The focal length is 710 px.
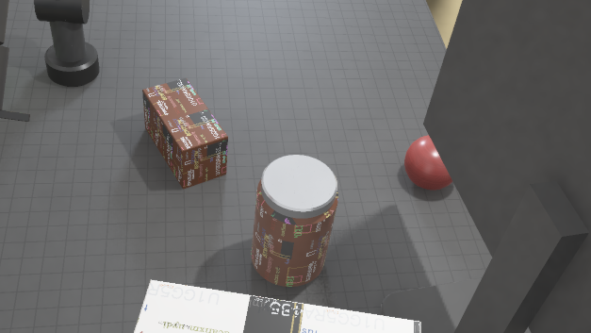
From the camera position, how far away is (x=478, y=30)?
68.4 centimetres

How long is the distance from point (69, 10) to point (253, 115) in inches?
10.90

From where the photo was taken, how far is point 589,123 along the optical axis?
1.756 feet

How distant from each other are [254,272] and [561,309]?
35.9 centimetres

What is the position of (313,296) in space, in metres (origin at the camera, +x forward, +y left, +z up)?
(0.812, -0.021, -0.149)

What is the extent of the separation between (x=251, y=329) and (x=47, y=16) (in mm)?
638

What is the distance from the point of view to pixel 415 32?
1196 millimetres

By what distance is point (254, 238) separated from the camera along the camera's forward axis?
800mm

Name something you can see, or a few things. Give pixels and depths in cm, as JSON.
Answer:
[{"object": "jar", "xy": [293, 220], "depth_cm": 73.0}, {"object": "box", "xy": [185, 132], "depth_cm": 87.5}]

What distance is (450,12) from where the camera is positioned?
275.9 centimetres

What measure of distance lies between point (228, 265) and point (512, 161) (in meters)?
0.35

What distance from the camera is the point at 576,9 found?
53.7 centimetres

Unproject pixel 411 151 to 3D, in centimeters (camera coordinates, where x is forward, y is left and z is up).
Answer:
(92.1, -15.1, 2.0)

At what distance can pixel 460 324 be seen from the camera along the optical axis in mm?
728

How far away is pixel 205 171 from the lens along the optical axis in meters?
0.90
